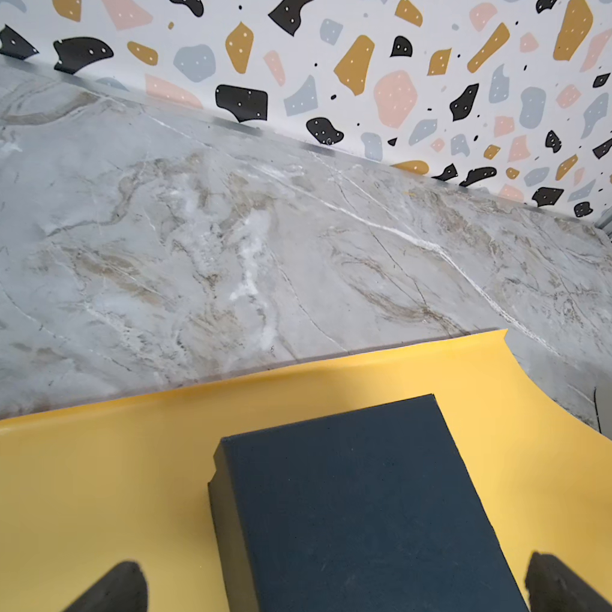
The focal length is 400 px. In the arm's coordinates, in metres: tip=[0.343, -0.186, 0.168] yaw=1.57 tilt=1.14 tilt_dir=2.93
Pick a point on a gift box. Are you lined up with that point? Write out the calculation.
Gift box: pixel (362, 537)
Where the gripper would land if lowered straight down: (253, 610)
Error right in the image: about 0.045 m
Error up in the image: about 0.027 m
Image right, in the arm's axes = (cos(yaw), sin(yaw)) = (cos(1.57), sin(1.57)) = (0.001, 1.000)
Image up, in the arm's axes = (-sin(yaw), cos(yaw)) = (-1.000, 0.001)
Move = error right * image right + error up * image up = 0.045 * (0.001, 1.000) + 0.027 * (-1.000, 0.001) = (-0.027, 0.045) m
Goal = tip + move = (0.343, -0.186) + (-0.027, 0.045) = (0.316, -0.141) m
Length of the move = sqrt((-0.027)^2 + 0.045^2) = 0.052 m
Lined up (within 0.02 m)? 0.052 >= 0.02, so no
